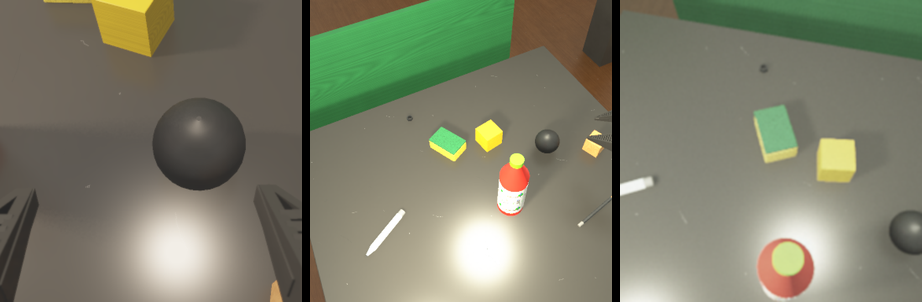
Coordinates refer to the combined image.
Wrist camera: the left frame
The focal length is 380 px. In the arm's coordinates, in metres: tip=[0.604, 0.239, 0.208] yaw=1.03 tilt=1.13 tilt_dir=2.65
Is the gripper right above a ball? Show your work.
Ball: pixel (198, 143)
Spot straight below the gripper: (173, 288)
Error right in the picture ≈ 0.024 m
Error up in the picture ≈ 0.077 m
Picture right, in the arm's axes = (cos(yaw), sin(yaw)) = (cos(1.03), sin(1.03)) = (0.515, 0.857)
Picture up, in the arm's axes = (-sin(yaw), cos(yaw)) = (-0.857, 0.515)
Move = error right * picture right + error up * picture up = 0.024 * (0.515, 0.857) + 0.077 * (-0.857, 0.515) = (-0.054, 0.060) m
Goal = tip + move = (0.604, 0.239) + (-0.054, 0.060) = (0.550, 0.299) m
Length of the move = sqrt((-0.054)^2 + 0.060^2) = 0.081 m
Lined up (within 0.02 m)? 0.081 >= 0.02, so no
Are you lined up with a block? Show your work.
Block: pixel (134, 23)
Spot straight below the gripper: (173, 288)
Error right in the picture ≈ -0.021 m
Error up in the picture ≈ 0.217 m
Picture right, in the arm's axes = (cos(yaw), sin(yaw)) = (cos(1.03), sin(1.03)) = (0.515, 0.857)
Picture up, in the arm's axes = (-sin(yaw), cos(yaw)) = (-0.857, 0.515)
Move = error right * picture right + error up * picture up = -0.021 * (0.515, 0.857) + 0.217 * (-0.857, 0.515) = (-0.197, 0.094) m
Goal = tip + move = (0.604, 0.239) + (-0.197, 0.094) = (0.407, 0.333) m
Length of the move = sqrt((-0.197)^2 + 0.094^2) = 0.218 m
Lined up (within 0.02 m)? 0.218 >= 0.02, so no
